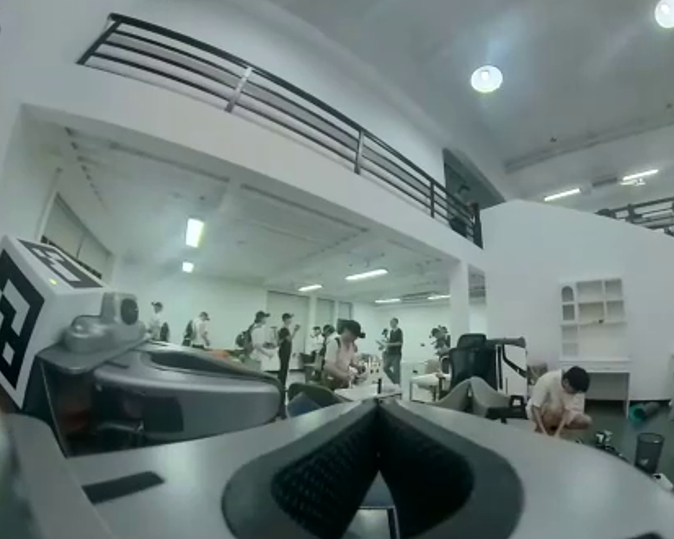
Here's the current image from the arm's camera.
Pixel 531,98 is how far from the camera? approx. 3.7 metres
Measure pixel 585,361 to pixel 560,257, straight line. approx. 1.8 metres
Is distance camera to pixel 560,257 smaller than 6.5 metres? yes
What depth would a depth sensor at the camera report for pixel 369,265? approx. 5.3 metres
which is deeper pixel 583,317 or pixel 562,170 pixel 562,170
Estimate the camera's range to pixel 585,361. approx. 2.3 metres
